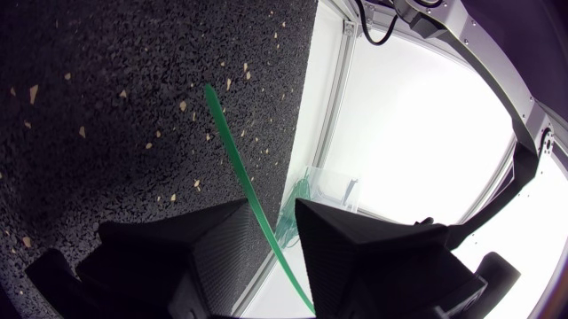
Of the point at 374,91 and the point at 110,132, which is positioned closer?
the point at 110,132

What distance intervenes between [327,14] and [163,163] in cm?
36.2

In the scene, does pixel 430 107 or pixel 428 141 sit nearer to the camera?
pixel 430 107

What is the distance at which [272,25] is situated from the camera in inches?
5.55

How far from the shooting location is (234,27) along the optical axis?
10.6cm

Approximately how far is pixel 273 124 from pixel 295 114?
0.070 m

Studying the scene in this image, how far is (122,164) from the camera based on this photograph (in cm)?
7.1

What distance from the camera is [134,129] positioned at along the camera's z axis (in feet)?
0.238

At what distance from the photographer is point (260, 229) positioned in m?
0.335

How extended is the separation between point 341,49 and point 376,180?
0.495 meters

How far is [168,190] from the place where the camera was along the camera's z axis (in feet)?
0.343

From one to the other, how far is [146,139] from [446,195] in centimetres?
91.5

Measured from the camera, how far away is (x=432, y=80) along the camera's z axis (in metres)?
0.455

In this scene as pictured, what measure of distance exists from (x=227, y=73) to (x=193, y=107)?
33 mm

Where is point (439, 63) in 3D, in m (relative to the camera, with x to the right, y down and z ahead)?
(0.498, -0.262, 0.418)

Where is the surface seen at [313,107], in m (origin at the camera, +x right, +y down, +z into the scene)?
(0.086, -0.095, 0.444)

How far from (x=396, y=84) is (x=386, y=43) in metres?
0.131

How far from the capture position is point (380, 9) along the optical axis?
1.326ft

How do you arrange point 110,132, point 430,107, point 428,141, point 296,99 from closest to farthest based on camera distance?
1. point 110,132
2. point 296,99
3. point 430,107
4. point 428,141

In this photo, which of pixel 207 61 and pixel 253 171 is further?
pixel 253 171

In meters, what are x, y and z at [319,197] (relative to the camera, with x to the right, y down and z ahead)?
(0.115, 0.124, 0.507)

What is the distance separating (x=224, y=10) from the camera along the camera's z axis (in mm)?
91

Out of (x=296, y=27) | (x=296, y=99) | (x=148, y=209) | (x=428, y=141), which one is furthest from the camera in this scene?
(x=428, y=141)
